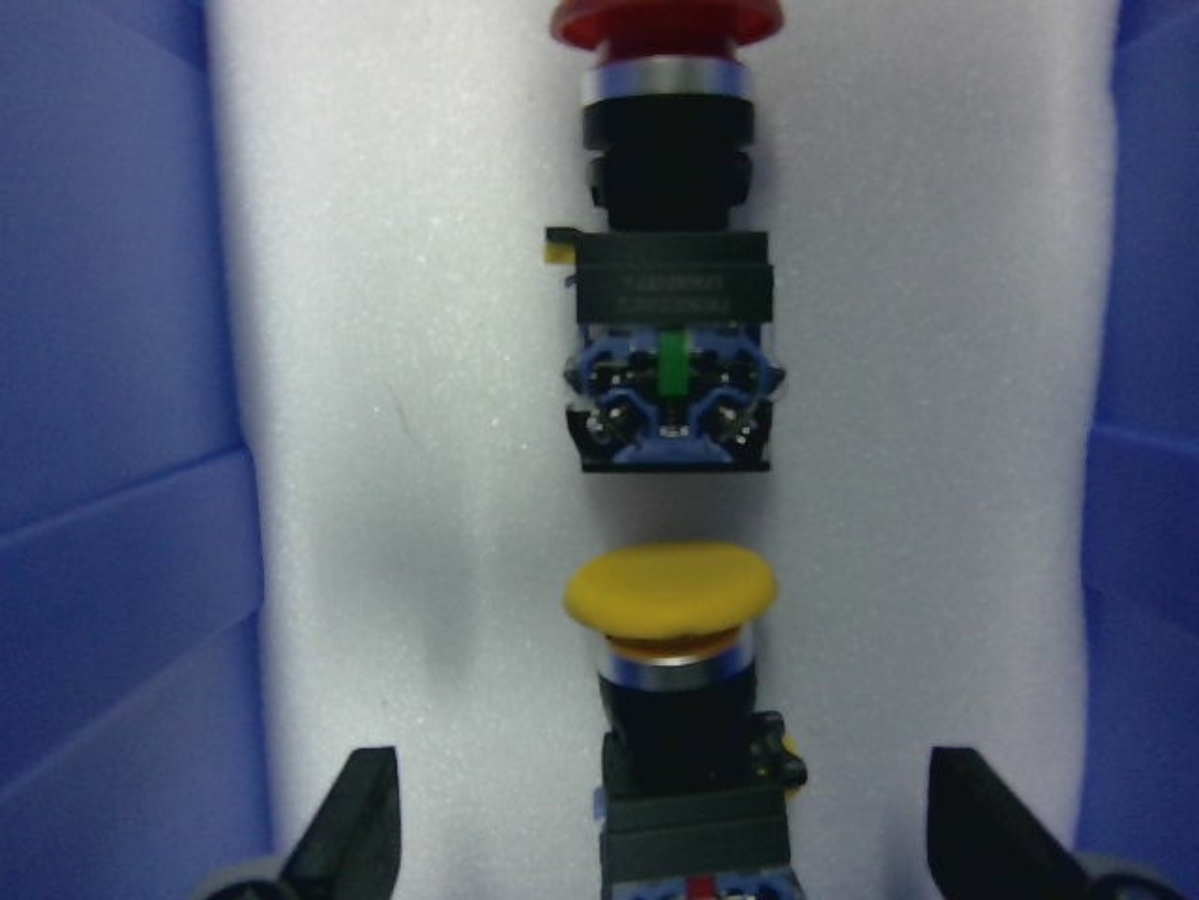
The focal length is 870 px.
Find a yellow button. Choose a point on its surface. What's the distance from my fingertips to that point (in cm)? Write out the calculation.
Where the fingertips would meet: pixel (671, 765), depth ≈ 16.0 cm
Yellow button: pixel (651, 591), depth ≈ 15.8 cm
Ahead = object depth - fingertip depth = 15.8 - 16.0 = -0.2 cm
Right of the fingertips ≈ -0.4 cm
Down from the fingertips ≈ -3.2 cm
Total distance = sqrt(ahead^2 + right^2 + down^2) = sqrt((-0.2)^2 + (-0.4)^2 + (-3.2)^2) = 3.2 cm
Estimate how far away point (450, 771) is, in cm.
18.6
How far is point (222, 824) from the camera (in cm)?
16.4
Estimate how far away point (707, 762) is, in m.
0.156
